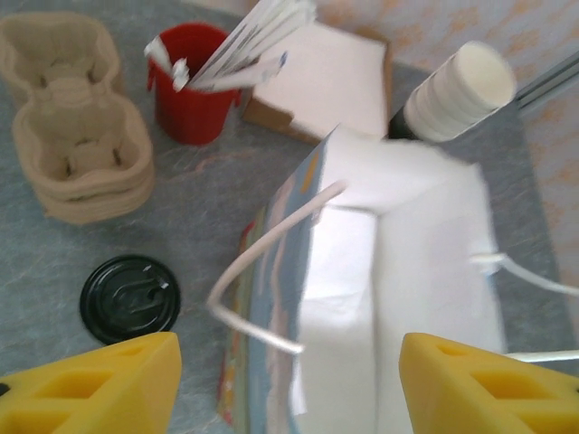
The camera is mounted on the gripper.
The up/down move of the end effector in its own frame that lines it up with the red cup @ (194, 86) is 3.3 centimetres up.
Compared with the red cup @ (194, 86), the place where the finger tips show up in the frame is lower.
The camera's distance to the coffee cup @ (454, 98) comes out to 42.5 centimetres.
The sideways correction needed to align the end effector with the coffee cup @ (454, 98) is 19.7 centimetres right.
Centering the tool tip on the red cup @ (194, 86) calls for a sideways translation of 10.4 centimetres left.
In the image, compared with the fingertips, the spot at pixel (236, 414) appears lower.
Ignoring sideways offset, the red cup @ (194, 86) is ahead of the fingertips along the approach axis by 33.8 centimetres.
